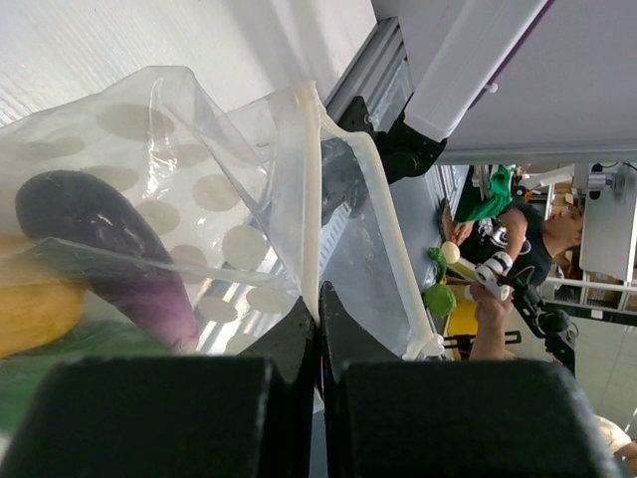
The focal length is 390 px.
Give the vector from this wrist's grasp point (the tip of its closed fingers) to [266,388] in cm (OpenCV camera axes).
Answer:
(-0.3, -0.3, -11.2)

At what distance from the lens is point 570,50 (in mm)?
599

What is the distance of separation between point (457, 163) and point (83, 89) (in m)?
0.73

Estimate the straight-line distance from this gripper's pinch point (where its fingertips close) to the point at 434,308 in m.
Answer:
0.79

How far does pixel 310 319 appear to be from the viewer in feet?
0.35

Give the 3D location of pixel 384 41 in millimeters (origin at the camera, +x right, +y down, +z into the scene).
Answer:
(106, -314, 630)

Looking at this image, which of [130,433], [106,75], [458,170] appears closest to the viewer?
[130,433]

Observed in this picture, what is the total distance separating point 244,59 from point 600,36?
1.766 ft

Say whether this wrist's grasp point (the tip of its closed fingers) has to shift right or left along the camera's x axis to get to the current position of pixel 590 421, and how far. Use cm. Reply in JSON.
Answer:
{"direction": "right", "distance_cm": 2.4}

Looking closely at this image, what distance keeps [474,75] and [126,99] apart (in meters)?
0.32

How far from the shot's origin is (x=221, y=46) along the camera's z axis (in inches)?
13.99

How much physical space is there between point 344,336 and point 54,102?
256mm

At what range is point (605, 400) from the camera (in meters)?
4.10

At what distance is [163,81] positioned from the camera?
30.9 centimetres

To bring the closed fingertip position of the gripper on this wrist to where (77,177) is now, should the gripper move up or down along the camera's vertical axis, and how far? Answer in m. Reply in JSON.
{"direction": "up", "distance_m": 0.056}

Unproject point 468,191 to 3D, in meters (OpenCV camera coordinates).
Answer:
(0.532, -0.154, 1.382)

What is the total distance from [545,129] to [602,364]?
174.80 inches

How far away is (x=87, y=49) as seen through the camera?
26.0cm

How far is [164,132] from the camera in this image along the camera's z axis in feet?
1.04

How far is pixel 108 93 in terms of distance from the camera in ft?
0.90

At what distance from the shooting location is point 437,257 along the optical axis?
2.949 ft

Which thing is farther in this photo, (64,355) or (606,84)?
(606,84)

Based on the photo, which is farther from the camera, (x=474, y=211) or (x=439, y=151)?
(x=474, y=211)

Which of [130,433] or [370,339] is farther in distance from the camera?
[370,339]

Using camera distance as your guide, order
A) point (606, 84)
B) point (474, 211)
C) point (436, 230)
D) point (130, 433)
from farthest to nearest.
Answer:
point (474, 211) > point (436, 230) > point (606, 84) > point (130, 433)

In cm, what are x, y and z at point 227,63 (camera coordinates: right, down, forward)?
(-8.6, -16.0, 36.2)

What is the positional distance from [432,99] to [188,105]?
0.828ft
